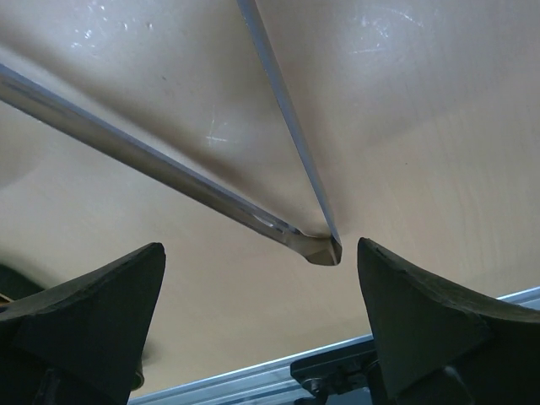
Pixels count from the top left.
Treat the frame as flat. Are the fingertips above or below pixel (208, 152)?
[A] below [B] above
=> A
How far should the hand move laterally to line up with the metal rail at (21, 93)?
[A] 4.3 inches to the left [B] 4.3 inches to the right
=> A
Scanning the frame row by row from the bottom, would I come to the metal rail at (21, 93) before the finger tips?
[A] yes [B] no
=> B
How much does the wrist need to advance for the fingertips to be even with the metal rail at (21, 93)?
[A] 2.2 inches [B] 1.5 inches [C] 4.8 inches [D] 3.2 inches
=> A
